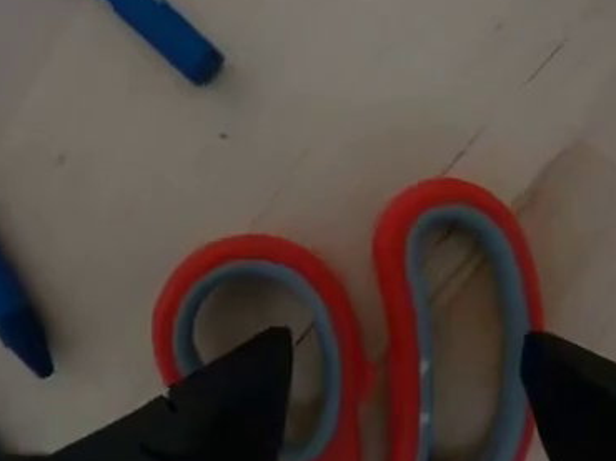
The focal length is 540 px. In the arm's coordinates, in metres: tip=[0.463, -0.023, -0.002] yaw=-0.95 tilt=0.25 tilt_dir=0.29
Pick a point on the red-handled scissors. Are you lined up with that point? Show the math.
Red-handled scissors: at (402, 378)
Spot straight below the gripper: (417, 359)
Offset right in the image ≈ -0.004 m
Offset up in the image ≈ -0.003 m
Image right, in the arm's axes = (cos(yaw), sin(yaw)) = (cos(-0.95), sin(-0.95)) = (0.582, -0.813)
Image up, in the arm's axes = (-sin(yaw), cos(yaw)) = (0.813, 0.582)
Move = offset right × image right + offset up × image up = -0.004 × (0.582, -0.813) + (-0.003) × (0.813, 0.582) = (-0.005, 0.002) m
Goal = tip + move = (0.463, -0.023) + (-0.005, 0.002) = (0.458, -0.021) m
Distance to move = √((-0.005)² + 0.002²) = 0.005 m
Lined up (within 0.02 m)? 0.005 < 0.02, so yes
